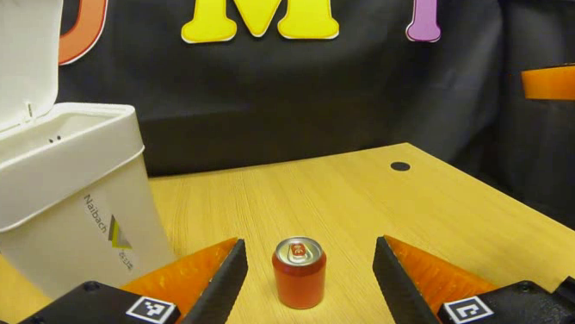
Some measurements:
- lens-to-upright pop can located at x=299, y=271 distance: 10.7 inches
- lens-to-spot at pixel x=163, y=137 distance: 22.7 inches
- the spot at pixel x=250, y=308 depth value: 12.3 inches
- sensor-to-spot at pixel x=497, y=3 distance: 23.2 inches
- range the spot at pixel x=144, y=228 to the upright pop can located at x=299, y=271: 7.0 inches
- line length the spot at pixel x=242, y=87 to the spot at pixel x=163, y=137: 8.6 inches
- line length the spot at pixel x=250, y=308 to the spot at pixel x=170, y=215: 11.0 inches
- the spot at pixel x=170, y=215 depth estimate: 19.9 inches
